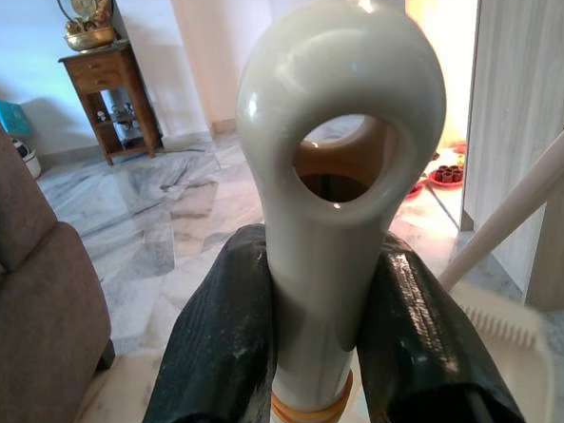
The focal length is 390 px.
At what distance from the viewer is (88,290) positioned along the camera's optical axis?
0.956 metres

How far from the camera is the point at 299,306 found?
0.238ft

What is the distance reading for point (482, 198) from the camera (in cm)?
115.2

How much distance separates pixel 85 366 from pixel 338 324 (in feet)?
3.439

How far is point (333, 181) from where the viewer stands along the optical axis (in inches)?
2.61

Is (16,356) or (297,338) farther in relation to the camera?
(16,356)

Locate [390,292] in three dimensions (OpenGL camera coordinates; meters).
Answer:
(0.020, -0.015, -0.071)

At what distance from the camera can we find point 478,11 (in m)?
1.018

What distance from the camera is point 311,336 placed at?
7.8cm

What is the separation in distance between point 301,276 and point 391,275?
0.018m

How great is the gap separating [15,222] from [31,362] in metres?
0.293

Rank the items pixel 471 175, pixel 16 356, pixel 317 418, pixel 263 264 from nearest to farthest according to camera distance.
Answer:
pixel 263 264, pixel 317 418, pixel 16 356, pixel 471 175

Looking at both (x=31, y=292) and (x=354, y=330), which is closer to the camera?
(x=354, y=330)

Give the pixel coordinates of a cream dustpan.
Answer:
(509, 338)

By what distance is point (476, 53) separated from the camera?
1.067 m

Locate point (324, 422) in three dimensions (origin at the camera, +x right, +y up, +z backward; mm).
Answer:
(11, -55, -101)

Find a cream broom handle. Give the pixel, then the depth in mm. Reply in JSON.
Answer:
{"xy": [338, 147], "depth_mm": 67}

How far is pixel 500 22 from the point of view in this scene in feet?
3.004

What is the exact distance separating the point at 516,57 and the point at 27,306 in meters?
1.192
